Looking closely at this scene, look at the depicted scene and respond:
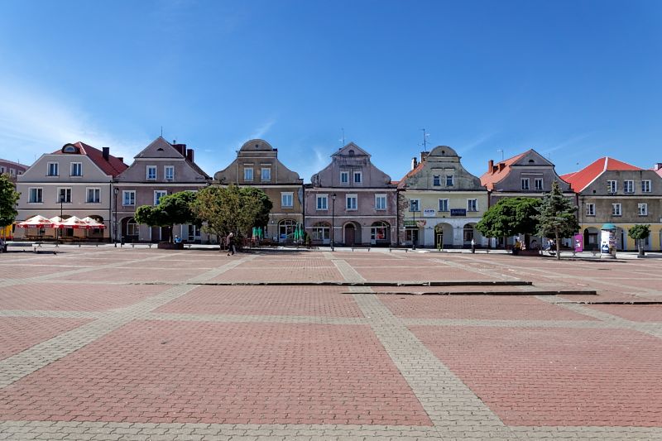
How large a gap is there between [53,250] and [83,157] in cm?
2250

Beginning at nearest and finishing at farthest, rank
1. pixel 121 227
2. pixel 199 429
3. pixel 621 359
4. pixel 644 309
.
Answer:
pixel 199 429
pixel 621 359
pixel 644 309
pixel 121 227

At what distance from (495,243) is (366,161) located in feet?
59.7

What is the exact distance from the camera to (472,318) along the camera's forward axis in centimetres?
972

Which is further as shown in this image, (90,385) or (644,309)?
(644,309)

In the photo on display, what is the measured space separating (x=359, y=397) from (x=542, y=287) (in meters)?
11.6

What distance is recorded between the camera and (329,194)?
49406 mm

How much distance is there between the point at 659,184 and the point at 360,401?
197 feet

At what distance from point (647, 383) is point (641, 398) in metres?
0.69

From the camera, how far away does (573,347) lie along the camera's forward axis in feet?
24.0

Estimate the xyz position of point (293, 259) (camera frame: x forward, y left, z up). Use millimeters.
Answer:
(26516, 2413, -2493)

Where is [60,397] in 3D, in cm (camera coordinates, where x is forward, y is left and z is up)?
(482, 315, -207)

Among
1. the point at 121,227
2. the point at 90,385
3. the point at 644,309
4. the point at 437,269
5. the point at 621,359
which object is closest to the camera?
the point at 90,385

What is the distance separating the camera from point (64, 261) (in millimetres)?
22297

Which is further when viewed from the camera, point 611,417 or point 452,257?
point 452,257

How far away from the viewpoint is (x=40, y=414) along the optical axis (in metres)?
4.38

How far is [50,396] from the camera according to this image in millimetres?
4844

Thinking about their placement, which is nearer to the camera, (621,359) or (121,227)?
(621,359)

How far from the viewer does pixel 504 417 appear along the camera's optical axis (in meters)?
4.52

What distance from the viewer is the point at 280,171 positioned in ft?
162

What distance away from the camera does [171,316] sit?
30.1 ft

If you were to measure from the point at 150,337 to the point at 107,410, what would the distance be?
2.97 metres

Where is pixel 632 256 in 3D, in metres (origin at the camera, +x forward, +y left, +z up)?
(39.41, -28.73, -3.39)
